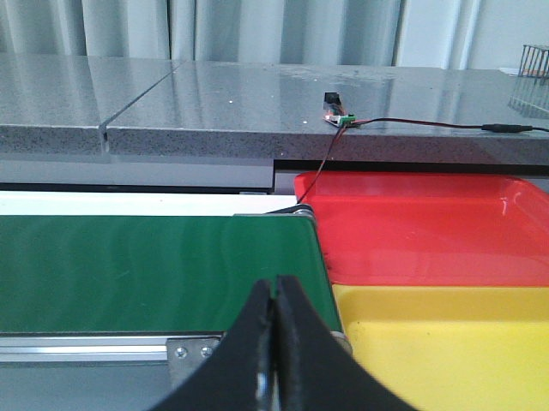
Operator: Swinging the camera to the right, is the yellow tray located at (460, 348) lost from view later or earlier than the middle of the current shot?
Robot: later
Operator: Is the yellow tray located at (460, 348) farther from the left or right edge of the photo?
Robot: left
